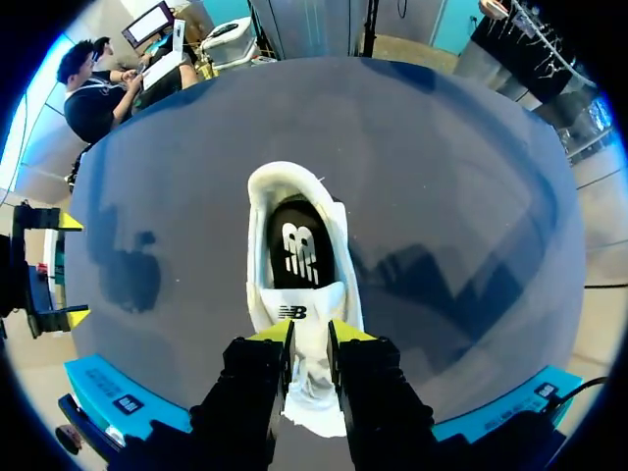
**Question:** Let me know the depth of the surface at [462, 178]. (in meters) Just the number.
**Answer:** 0.228

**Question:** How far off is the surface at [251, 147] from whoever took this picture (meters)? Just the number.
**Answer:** 0.260

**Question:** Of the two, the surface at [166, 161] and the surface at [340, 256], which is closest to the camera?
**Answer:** surface at [340, 256]

